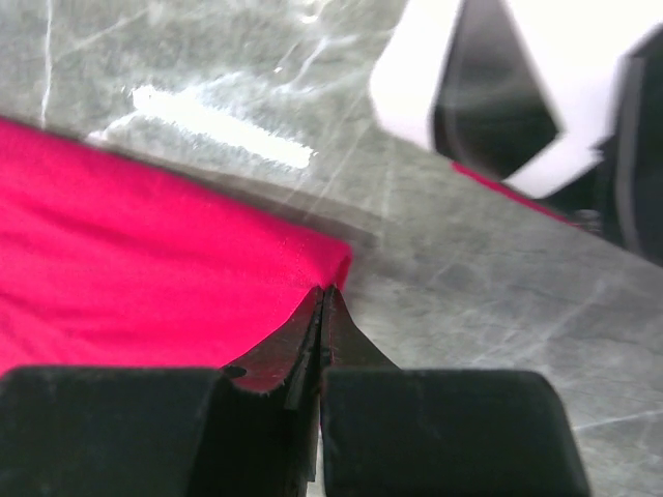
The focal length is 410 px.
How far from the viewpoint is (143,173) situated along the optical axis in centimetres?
17.1

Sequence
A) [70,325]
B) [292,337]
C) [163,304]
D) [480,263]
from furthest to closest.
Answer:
1. [70,325]
2. [163,304]
3. [480,263]
4. [292,337]

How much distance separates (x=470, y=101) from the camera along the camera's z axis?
81mm

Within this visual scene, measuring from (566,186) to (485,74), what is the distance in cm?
2.7

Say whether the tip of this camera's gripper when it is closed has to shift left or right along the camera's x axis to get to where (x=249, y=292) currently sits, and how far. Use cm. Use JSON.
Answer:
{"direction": "left", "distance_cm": 3.6}

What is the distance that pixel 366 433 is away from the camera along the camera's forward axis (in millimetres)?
31

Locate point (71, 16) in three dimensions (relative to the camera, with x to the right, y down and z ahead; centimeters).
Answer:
(-9.9, -8.6, 15.0)

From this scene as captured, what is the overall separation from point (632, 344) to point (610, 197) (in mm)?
103

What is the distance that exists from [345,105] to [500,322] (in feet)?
0.332

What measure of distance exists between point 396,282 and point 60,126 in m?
0.159

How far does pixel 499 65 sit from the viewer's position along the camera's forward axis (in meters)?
0.076

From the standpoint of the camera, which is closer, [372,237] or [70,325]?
[372,237]

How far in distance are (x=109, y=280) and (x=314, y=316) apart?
5.50 inches

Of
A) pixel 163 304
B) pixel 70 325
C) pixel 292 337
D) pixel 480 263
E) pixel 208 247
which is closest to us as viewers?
pixel 292 337

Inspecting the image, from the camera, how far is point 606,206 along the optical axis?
0.077 meters

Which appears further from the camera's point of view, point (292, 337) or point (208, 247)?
point (208, 247)

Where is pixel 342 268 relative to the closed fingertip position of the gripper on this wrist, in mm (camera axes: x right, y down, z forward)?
(6, -10, 16)

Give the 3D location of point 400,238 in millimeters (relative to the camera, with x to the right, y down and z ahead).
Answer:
(23, -3, 154)

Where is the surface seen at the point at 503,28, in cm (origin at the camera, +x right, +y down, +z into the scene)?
(3.0, -4.0, 7.4)

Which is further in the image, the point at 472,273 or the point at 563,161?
the point at 472,273

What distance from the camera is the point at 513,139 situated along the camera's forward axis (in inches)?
3.16

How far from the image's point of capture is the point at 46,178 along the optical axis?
0.185 m

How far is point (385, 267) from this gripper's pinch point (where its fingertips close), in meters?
0.029

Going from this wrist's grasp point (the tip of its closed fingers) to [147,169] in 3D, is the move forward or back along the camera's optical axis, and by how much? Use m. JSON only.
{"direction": "forward", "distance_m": 0.021}

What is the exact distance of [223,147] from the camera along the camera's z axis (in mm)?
158

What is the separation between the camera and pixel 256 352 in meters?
0.089

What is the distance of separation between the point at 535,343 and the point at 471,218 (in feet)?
0.193
